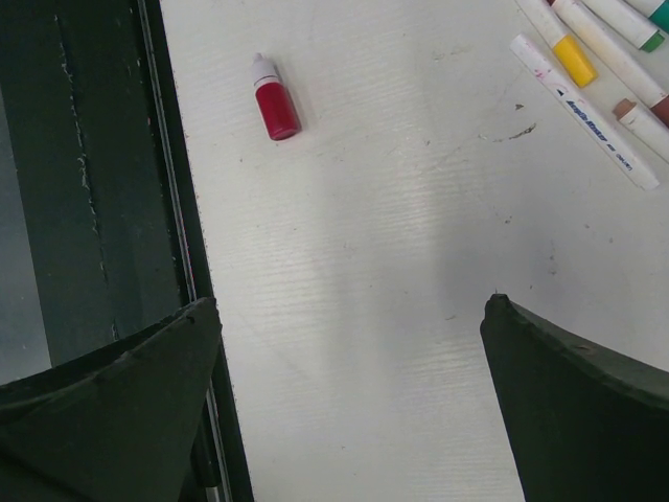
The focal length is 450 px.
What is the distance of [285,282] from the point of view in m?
0.325

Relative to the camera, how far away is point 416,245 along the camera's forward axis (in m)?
0.300

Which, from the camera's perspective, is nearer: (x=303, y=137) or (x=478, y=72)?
(x=478, y=72)

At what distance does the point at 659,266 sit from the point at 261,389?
10.89 inches

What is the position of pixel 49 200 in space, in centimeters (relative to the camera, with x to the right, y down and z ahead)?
(-22.9, -4.1, 37.2)

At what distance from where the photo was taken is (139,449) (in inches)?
3.76

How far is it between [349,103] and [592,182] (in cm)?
16.3

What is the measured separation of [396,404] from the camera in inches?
12.20

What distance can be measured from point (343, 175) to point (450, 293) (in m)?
0.107

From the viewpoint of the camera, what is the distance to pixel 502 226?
28.6 cm

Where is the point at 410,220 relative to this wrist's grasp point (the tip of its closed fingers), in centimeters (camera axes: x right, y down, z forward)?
(4.6, -4.0, 15.1)

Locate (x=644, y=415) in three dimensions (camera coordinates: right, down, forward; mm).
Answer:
(47, 25, 65)

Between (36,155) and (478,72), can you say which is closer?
(478,72)

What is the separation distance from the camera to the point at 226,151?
33.0 cm

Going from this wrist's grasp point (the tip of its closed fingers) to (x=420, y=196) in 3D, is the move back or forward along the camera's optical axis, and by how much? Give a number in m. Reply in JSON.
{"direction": "forward", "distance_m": 0.148}

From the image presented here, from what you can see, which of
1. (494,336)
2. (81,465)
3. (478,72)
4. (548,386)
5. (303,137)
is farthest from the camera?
(303,137)

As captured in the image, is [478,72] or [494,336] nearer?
[494,336]

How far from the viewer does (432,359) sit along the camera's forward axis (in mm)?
302

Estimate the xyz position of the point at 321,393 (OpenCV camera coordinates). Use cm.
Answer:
(-0.9, 10.2, 32.3)

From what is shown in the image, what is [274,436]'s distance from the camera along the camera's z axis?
0.334 metres

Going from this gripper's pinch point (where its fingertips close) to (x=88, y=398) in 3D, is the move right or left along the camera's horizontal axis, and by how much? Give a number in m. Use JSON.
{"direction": "left", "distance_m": 0.047}

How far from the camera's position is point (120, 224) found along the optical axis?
358 millimetres

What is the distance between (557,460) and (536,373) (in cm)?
1.9

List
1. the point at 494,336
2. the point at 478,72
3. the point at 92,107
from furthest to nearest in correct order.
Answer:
the point at 92,107
the point at 478,72
the point at 494,336

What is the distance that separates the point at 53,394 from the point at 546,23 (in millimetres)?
302

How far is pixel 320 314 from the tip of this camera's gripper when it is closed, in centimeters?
17.3

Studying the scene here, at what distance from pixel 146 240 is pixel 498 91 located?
27.4cm
